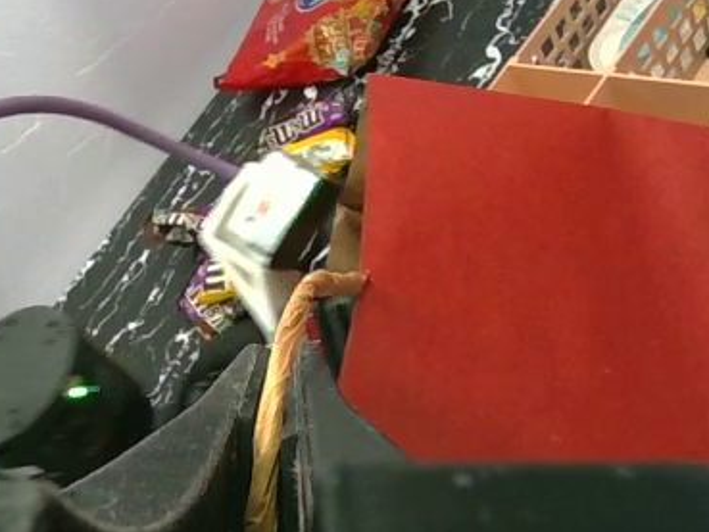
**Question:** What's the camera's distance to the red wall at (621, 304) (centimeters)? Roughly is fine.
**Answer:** 23 cm

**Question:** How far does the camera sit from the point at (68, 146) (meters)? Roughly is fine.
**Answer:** 0.87 m

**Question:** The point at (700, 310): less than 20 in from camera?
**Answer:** yes

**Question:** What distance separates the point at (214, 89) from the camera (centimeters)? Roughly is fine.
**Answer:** 100 cm

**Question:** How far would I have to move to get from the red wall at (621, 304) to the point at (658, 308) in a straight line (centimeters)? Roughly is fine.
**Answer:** 1 cm

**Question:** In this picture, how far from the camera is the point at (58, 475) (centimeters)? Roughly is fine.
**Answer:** 25 cm

